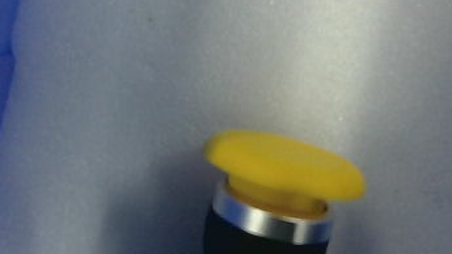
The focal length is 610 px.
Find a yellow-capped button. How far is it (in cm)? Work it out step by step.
Location: (279, 174)
Edges: (204, 149), (352, 198)
Apparent span = √((352 - 204)² + (198 - 149)²) = 156 px
Actual span ≈ 4.2 cm
Distance = focal length · actual span / apparent span = 610 · 4.2 / 156 = 16.4 cm
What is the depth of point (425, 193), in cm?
17.8
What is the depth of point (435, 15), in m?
0.17
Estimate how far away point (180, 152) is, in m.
0.18
